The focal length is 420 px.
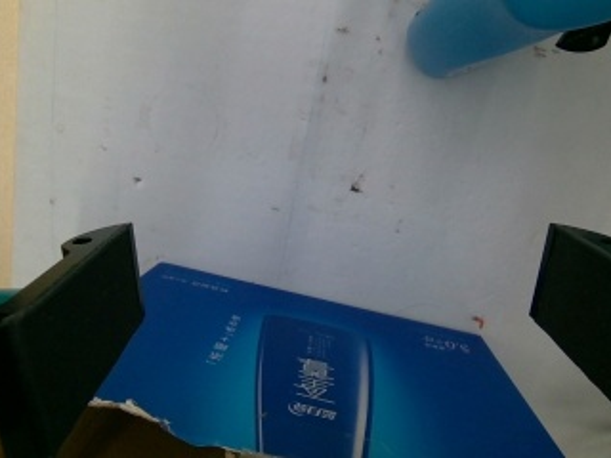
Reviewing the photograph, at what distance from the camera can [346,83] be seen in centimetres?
27.3

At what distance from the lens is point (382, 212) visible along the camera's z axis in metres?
0.291

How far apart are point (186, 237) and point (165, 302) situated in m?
0.066

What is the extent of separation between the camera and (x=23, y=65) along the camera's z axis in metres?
0.279

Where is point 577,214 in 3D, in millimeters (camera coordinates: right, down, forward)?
(187, -10, 285)

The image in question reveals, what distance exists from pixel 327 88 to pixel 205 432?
213 millimetres

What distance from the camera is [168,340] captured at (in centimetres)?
20.9

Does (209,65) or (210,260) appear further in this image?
(210,260)

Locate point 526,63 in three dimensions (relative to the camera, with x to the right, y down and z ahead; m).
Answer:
(0.141, -0.106, 0.265)

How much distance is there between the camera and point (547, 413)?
320 millimetres

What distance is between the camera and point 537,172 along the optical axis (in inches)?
11.01

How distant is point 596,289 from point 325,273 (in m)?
0.226

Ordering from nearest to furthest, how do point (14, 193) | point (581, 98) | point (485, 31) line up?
point (485, 31), point (581, 98), point (14, 193)

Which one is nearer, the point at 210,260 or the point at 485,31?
the point at 485,31

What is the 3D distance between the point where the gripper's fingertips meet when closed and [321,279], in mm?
193

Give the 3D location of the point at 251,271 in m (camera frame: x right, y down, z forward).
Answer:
(-0.040, 0.032, 0.306)

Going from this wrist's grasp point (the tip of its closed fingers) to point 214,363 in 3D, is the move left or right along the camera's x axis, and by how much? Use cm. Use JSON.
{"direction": "left", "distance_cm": 5.2}

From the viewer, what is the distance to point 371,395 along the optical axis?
0.202 meters

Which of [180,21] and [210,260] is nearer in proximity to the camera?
[180,21]

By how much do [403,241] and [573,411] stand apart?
7.53 inches

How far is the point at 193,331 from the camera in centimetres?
22.3

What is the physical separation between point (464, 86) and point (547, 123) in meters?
0.060

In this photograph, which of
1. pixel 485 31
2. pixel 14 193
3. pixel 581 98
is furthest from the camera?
pixel 14 193

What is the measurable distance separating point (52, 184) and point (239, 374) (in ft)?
0.691

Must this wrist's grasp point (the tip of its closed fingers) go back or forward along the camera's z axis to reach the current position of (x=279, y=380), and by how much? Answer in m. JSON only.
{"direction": "forward", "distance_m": 0.083}

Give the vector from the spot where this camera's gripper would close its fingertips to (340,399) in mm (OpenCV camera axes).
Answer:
(8, 73, 81)

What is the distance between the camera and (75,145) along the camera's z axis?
0.953ft
